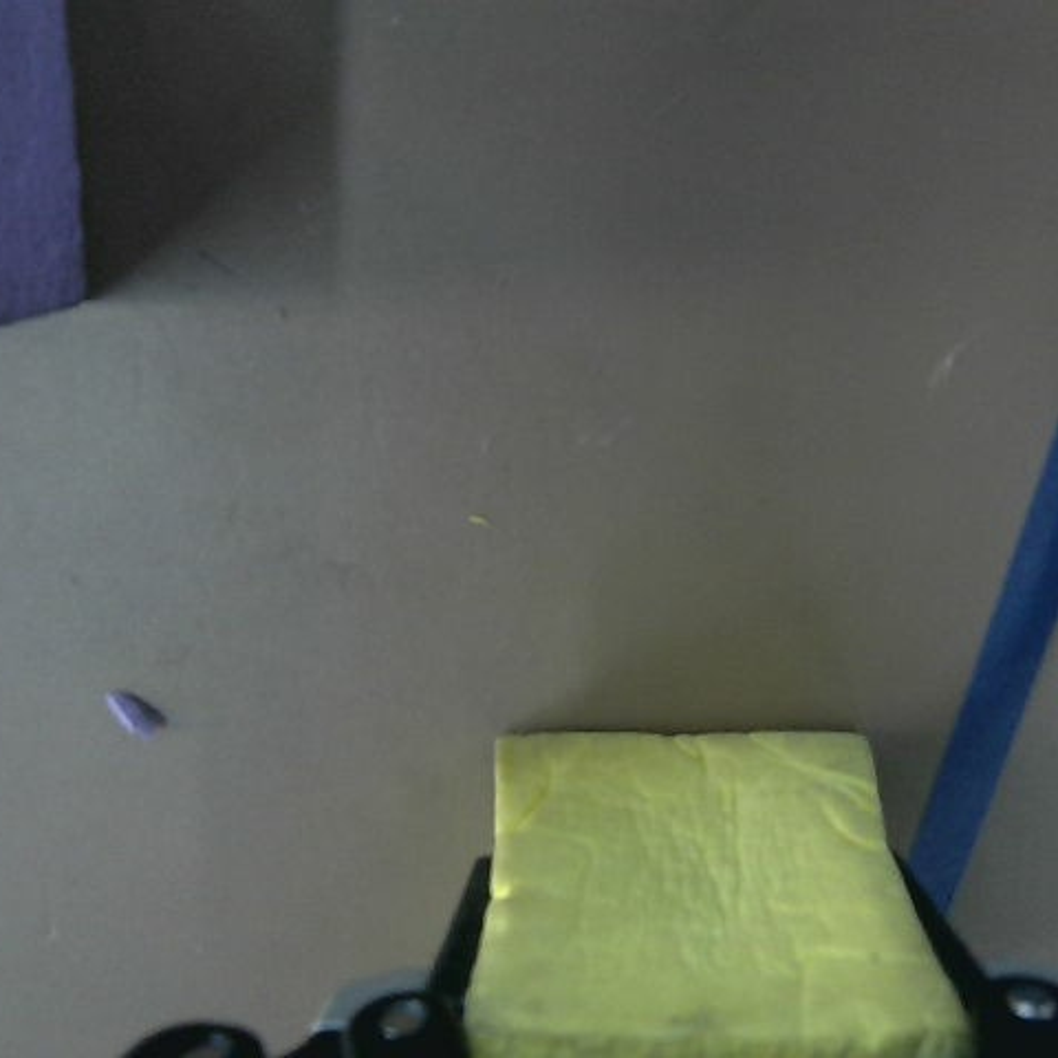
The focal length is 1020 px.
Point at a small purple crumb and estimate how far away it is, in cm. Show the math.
Location: (135, 708)
Endpoints: (103, 699), (162, 728)
Size in pixels = √((162 − 103)² + (728 − 699)²) = 66 px
Actual size ≈ 1.0 cm
Distance = focal length × actual size ÷ size in pixels = 1020 × 1.0 ÷ 66 = 15.5 cm
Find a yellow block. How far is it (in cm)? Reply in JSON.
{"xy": [704, 882], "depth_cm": 13.2}
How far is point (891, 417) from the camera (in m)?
0.149
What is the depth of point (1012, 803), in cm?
17.1
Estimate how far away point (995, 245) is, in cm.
14.1
